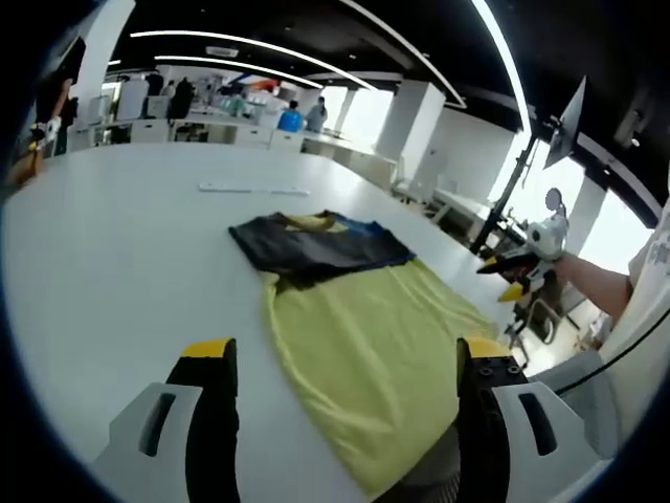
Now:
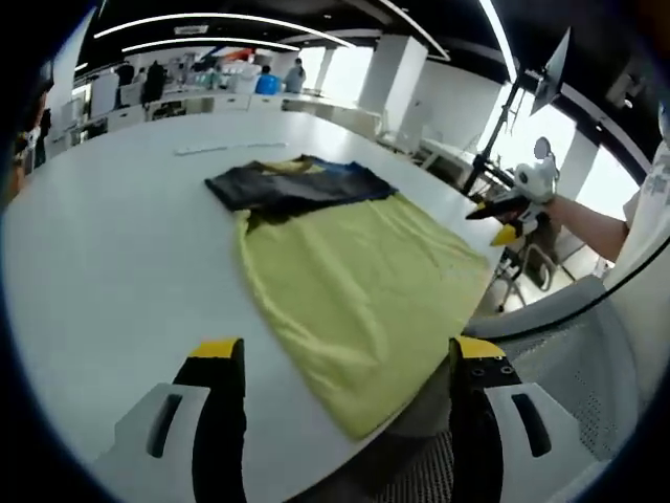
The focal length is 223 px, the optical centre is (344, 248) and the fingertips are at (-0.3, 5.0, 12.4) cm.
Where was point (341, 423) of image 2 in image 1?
[361, 482]
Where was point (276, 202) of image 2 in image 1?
[304, 268]
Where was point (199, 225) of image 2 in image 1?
[224, 280]
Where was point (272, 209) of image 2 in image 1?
[299, 273]
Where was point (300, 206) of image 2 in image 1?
[326, 272]
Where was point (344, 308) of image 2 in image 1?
[366, 380]
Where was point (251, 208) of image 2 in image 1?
[280, 272]
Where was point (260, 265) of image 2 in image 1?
[287, 334]
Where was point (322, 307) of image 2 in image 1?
[346, 379]
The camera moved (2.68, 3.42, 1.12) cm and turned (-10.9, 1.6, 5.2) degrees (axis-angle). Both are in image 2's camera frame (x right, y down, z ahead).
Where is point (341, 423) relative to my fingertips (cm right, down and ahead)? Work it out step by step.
Match in image 1: (361, 482)
Lens distortion: too large to triangulate
Depth ≈ 13.0 cm
Right of the camera ≈ -0.2 cm
Down from the camera ≈ 13.1 cm
Offset = (right, down, depth) − fingertips = (-0.2, 13.1, 13.0) − (-0.3, 5.0, 12.4) = (0.1, 8.1, 0.6) cm
Would closing now pinch that exact spot? no
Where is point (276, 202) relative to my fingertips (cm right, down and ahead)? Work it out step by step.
Match in image 1: (304, 268)
Lens distortion: too large to triangulate
Depth ≈ 26.5 cm
Right of the camera ≈ -8.5 cm
Down from the camera ≈ -5.7 cm
Offset = (right, down, depth) − fingertips = (-8.5, -5.7, 26.5) − (-0.3, 5.0, 12.4) = (-8.2, -10.7, 14.1) cm
Would closing now pinch that exact spot? no
